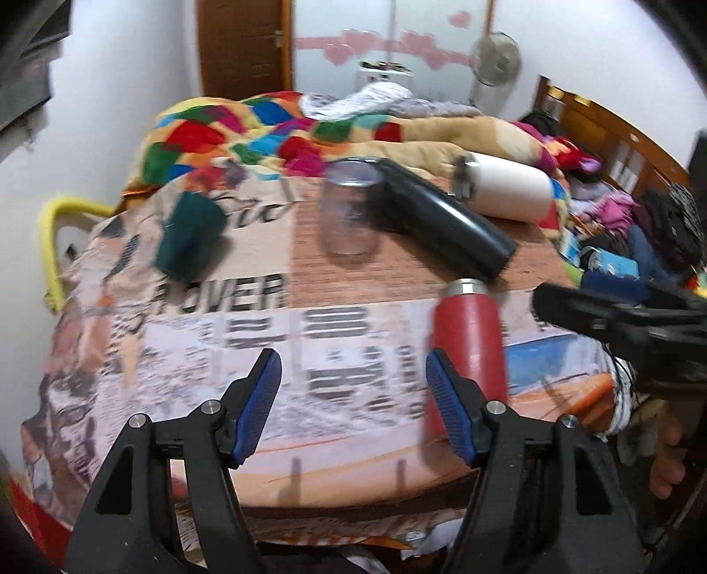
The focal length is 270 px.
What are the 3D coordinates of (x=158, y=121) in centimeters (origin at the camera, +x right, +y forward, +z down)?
(-64.7, 59.5, -53.9)

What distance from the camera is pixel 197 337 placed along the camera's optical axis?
0.741ft

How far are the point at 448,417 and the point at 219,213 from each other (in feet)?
0.91

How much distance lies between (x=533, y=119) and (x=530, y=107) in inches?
16.56

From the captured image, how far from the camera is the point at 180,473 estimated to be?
14.6cm

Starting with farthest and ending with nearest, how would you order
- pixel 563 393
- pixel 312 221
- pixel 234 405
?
pixel 312 221 → pixel 563 393 → pixel 234 405

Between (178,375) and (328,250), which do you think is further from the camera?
(328,250)

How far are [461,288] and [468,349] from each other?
0.05 meters

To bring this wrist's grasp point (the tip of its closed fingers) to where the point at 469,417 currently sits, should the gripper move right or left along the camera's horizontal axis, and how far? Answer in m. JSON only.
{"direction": "right", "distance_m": 0.036}

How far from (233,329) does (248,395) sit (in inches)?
6.68

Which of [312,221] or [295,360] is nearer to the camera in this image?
[295,360]

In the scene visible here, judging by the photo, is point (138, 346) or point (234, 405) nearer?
point (234, 405)

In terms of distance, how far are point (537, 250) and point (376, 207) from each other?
24.0cm

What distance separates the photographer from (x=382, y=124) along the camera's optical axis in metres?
0.69

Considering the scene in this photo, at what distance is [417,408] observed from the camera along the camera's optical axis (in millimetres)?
197

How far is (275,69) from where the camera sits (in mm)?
1891

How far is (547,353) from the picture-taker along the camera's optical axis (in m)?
0.22

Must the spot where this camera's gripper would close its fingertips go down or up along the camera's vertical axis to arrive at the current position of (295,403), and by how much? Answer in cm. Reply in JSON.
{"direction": "down", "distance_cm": 5.9}

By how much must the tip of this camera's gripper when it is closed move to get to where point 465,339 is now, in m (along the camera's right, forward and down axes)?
(0.078, 0.045, 0.003)

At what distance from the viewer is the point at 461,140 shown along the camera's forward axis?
619mm

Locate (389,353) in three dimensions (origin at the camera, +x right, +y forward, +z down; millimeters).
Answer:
(29, 226, 58)

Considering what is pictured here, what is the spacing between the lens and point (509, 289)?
0.890 feet

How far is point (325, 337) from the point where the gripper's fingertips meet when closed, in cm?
10.6

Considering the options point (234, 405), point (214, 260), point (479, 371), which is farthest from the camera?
point (214, 260)

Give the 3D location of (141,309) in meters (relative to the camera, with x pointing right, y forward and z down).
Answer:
(-0.334, 0.329, 0.040)

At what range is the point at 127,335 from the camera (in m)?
0.28

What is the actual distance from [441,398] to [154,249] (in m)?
0.57
